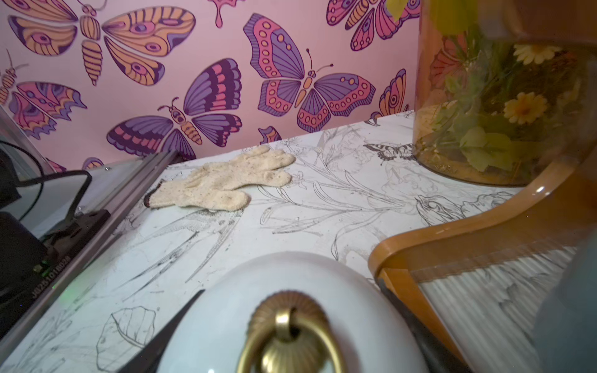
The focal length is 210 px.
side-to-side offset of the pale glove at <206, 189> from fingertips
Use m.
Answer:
0.12 meters left, roughly.
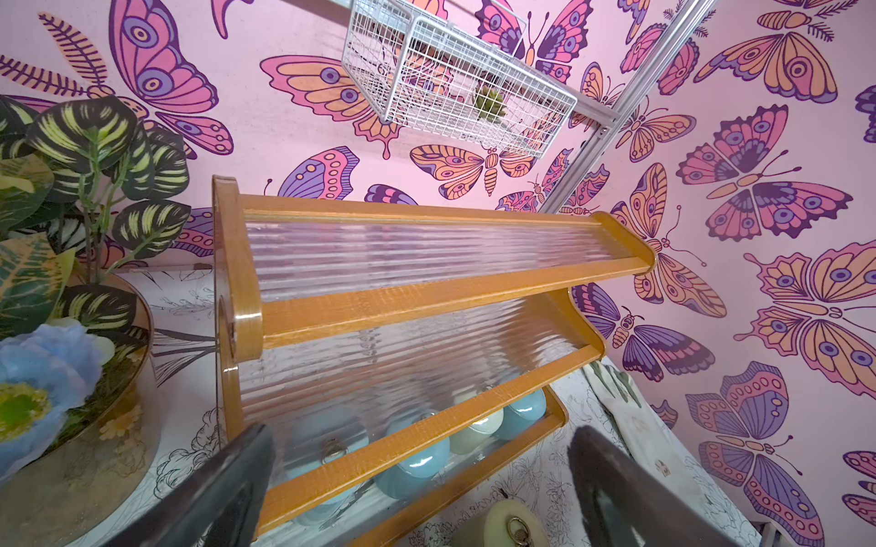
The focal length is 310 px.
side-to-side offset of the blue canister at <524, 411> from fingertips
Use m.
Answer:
0.14 meters right, roughly.
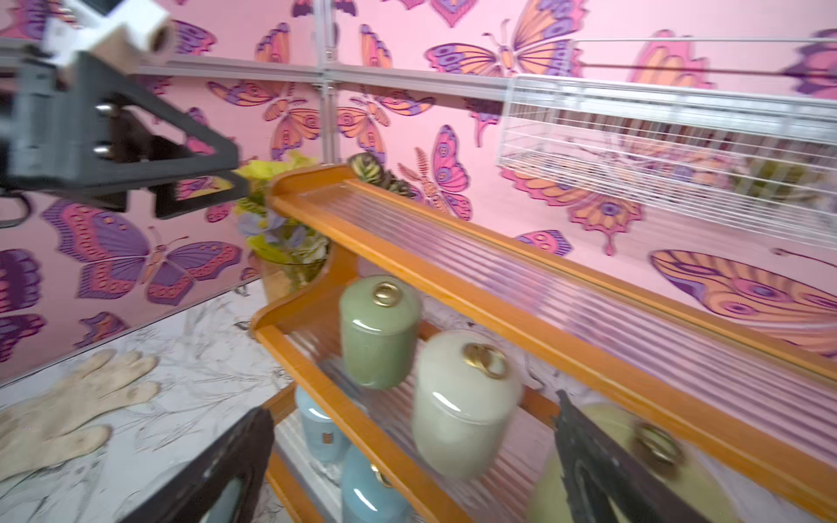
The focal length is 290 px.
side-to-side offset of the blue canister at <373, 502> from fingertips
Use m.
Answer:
0.03 meters left, roughly.
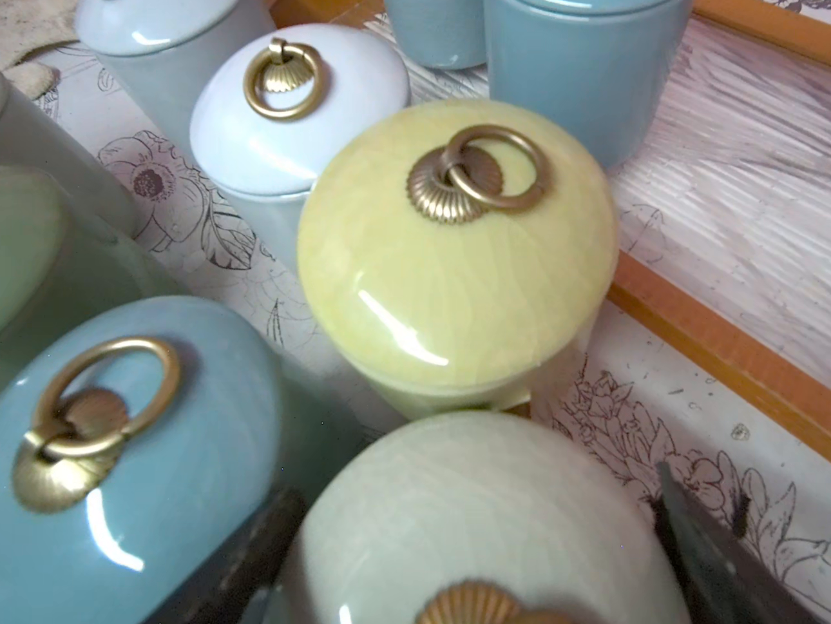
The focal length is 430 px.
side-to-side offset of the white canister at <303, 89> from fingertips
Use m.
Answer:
0.05 meters left, roughly.
